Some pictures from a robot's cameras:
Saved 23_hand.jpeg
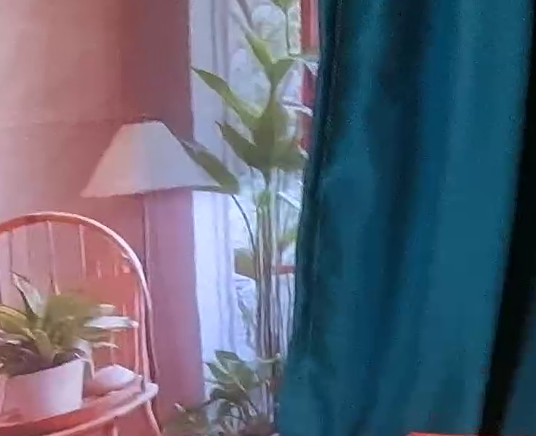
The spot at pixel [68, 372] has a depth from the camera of 0.949 meters.
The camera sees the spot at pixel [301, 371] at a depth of 0.700 meters.
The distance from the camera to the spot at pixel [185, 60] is 1.046 meters.
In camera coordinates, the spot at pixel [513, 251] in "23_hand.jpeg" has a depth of 0.645 meters.
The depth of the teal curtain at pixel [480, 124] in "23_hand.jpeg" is 0.566 meters.
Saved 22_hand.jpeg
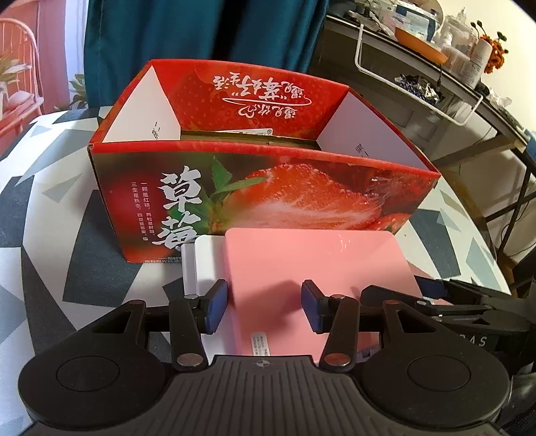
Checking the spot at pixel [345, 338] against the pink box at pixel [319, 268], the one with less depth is the spot at pixel [345, 338].
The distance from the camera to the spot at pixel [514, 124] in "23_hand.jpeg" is 0.569 meters.
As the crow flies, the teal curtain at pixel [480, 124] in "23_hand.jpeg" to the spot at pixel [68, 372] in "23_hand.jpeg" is 0.755 meters.
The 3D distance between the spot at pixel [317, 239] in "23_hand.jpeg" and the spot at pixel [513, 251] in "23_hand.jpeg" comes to 0.228 meters.
